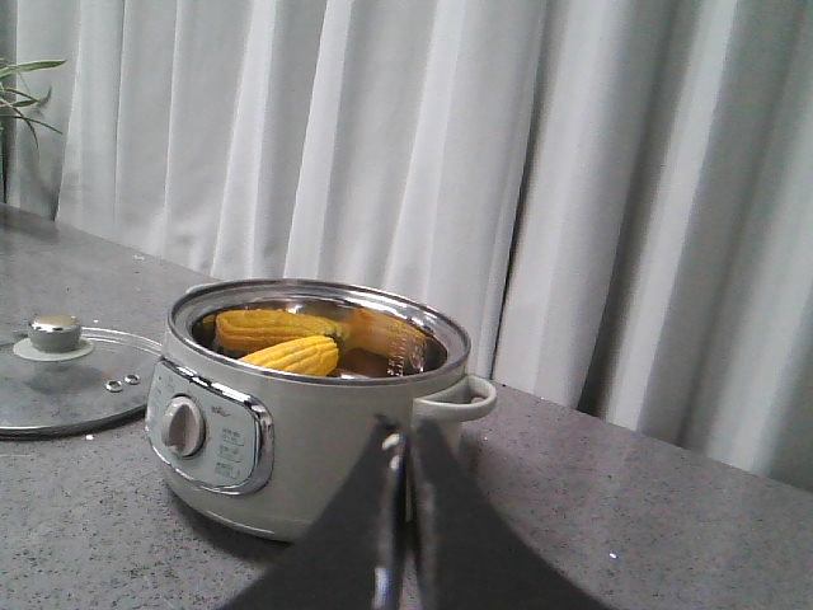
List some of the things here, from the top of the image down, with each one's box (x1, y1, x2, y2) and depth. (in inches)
white curtain: [0, 0, 813, 489], 28.4 in
green plant: [0, 58, 65, 145], 50.5 in
silver metal pot: [146, 280, 495, 540], 15.8 in
yellow corn cob: [216, 309, 346, 353], 21.9 in
silver pot lid: [0, 315, 160, 438], 24.5 in
yellow corn cob: [240, 336, 339, 375], 21.0 in

